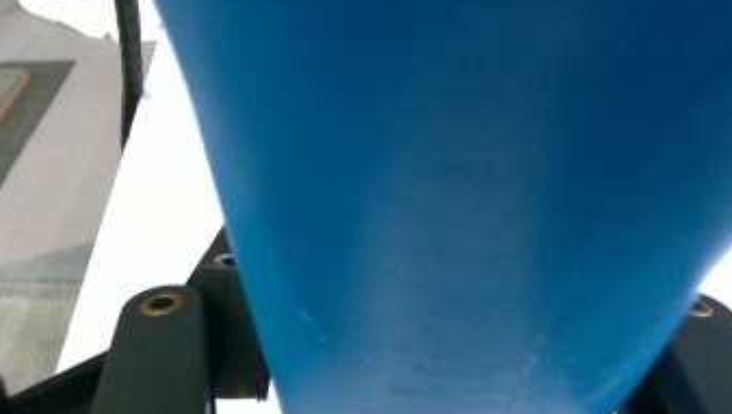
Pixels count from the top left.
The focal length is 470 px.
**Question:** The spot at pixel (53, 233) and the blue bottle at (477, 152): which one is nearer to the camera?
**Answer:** The nearer one is the blue bottle at (477, 152).

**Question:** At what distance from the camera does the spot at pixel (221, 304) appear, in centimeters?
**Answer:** Depth: 8.2 cm.

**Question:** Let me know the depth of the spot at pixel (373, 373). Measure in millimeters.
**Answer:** Looks like 65 mm.

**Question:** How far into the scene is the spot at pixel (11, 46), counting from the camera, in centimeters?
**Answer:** I'd say 161.1 cm.

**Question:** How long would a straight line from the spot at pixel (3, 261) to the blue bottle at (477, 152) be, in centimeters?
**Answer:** About 127.8 cm.

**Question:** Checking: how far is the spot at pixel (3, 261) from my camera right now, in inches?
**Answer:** Somewhere near 40.0 in.

